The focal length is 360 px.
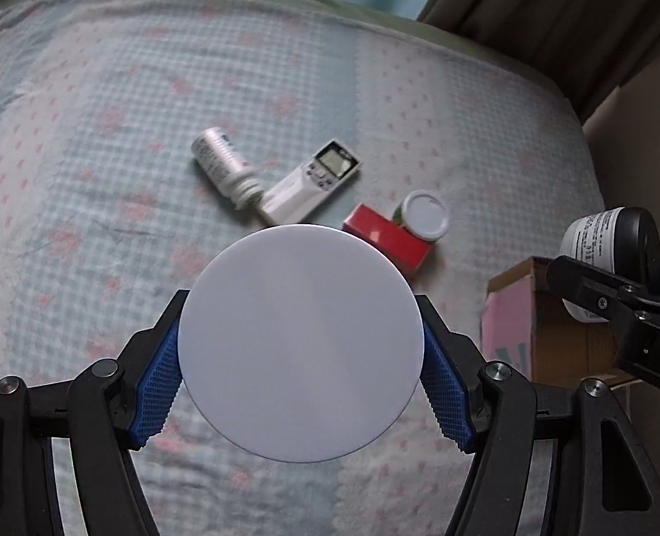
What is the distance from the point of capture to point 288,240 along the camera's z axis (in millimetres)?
99

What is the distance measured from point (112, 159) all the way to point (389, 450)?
0.51 m

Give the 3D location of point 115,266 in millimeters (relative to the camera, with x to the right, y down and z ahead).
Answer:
(-253, 6, 379)

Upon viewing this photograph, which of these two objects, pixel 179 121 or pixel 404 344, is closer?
pixel 404 344

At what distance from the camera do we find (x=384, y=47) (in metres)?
0.58

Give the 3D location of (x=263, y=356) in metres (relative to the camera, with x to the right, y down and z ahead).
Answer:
(-0.017, 0.024, 0.092)

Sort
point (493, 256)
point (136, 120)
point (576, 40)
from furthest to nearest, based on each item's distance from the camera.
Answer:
point (576, 40), point (493, 256), point (136, 120)

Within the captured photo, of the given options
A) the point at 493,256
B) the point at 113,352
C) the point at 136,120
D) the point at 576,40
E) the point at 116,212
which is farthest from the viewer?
the point at 576,40

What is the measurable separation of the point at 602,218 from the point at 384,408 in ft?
0.44

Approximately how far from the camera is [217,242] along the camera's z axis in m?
0.42

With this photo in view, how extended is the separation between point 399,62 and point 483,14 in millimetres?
309

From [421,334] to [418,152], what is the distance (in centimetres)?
48.4

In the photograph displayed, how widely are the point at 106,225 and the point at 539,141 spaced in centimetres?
76.2

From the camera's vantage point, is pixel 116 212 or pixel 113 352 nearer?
pixel 113 352

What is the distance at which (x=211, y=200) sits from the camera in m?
0.43

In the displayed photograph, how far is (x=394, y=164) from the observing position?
508 mm

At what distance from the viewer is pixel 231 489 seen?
0.34 m

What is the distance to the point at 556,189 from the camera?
580 millimetres

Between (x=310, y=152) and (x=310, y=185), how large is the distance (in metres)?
0.06

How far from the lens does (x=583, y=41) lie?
24.99 inches

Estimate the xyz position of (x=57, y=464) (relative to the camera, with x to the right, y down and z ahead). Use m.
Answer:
(-0.293, 0.243, 0.278)

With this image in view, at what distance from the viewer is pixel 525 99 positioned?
63.9 centimetres

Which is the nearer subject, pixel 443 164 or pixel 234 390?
pixel 234 390
